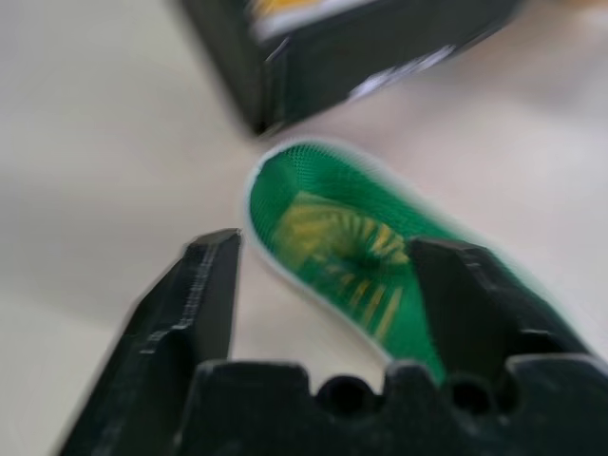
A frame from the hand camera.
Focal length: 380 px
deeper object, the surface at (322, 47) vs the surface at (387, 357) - the surface at (387, 357)
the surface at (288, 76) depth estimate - 12.7 cm
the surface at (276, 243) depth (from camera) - 16.0 cm
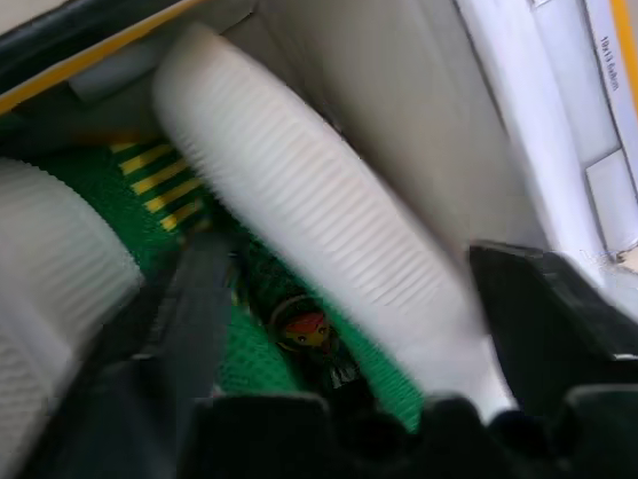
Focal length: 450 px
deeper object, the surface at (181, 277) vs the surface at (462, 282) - the surface at (462, 282)
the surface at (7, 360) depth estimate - 7.8 cm
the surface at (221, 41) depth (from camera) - 8.9 cm
